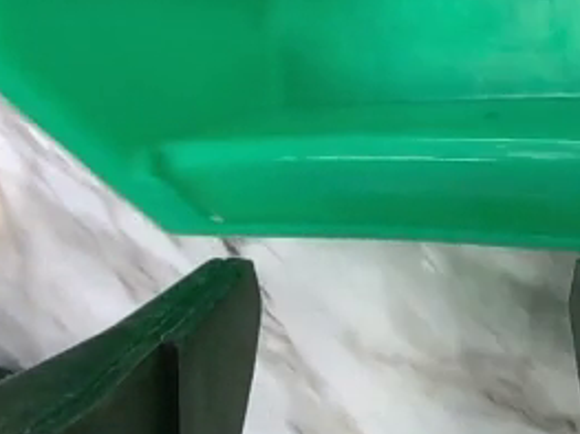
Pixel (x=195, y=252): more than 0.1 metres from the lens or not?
Yep
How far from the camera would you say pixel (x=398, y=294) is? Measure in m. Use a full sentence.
Seen from the camera, pixel (x=398, y=294) lies at a depth of 0.198 metres.
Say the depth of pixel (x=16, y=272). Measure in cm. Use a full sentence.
The depth of pixel (x=16, y=272) is 27.1 centimetres.
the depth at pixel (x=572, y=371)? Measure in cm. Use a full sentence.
Pixel (x=572, y=371) lies at roughly 17.7 centimetres from the camera.
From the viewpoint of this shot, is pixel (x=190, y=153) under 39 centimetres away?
Yep
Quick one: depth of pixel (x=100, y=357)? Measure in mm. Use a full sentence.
The depth of pixel (x=100, y=357) is 103 millimetres.
